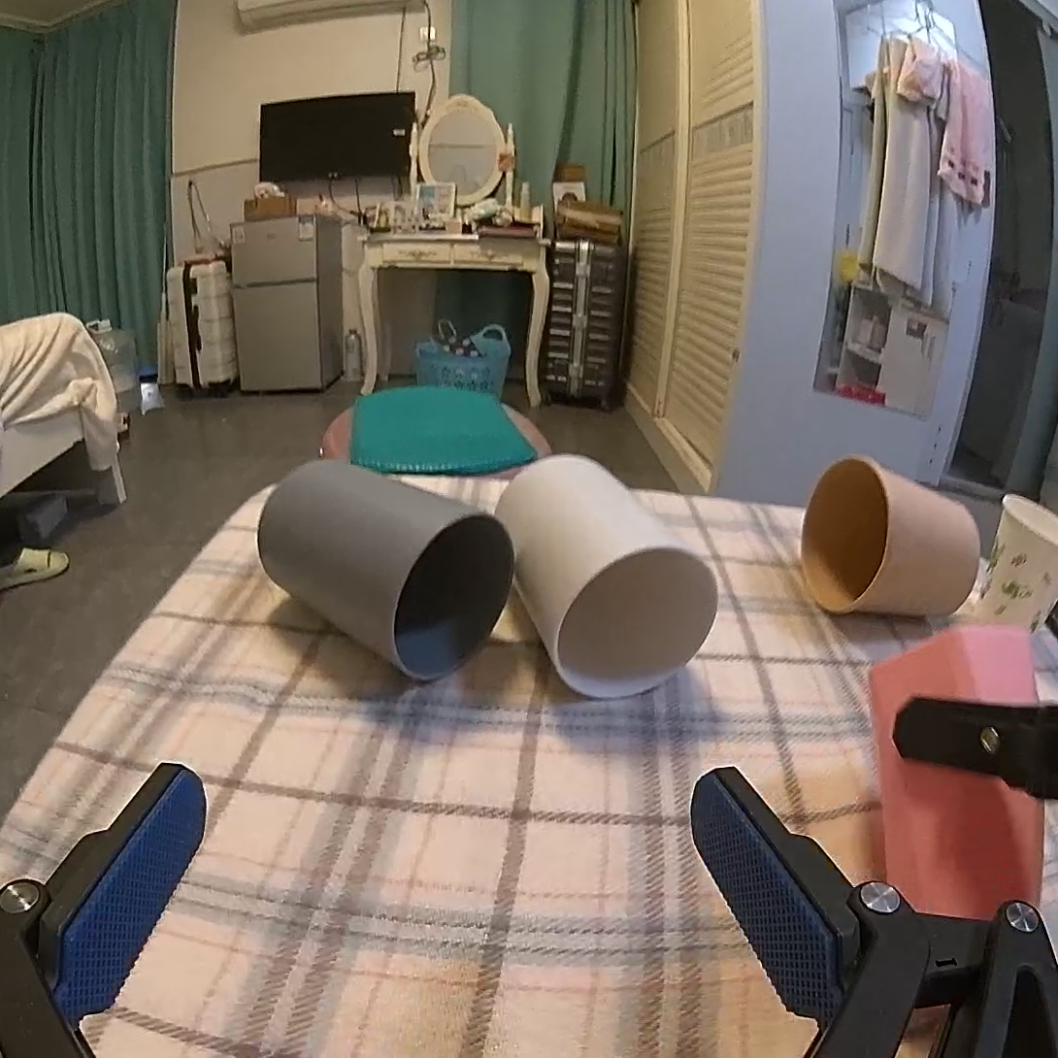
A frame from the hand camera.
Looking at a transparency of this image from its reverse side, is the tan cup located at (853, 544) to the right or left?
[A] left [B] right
[A]
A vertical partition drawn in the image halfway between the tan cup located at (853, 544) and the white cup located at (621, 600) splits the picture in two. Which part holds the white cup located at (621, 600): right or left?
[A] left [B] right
[A]
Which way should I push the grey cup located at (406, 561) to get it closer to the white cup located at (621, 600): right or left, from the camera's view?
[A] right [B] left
[A]
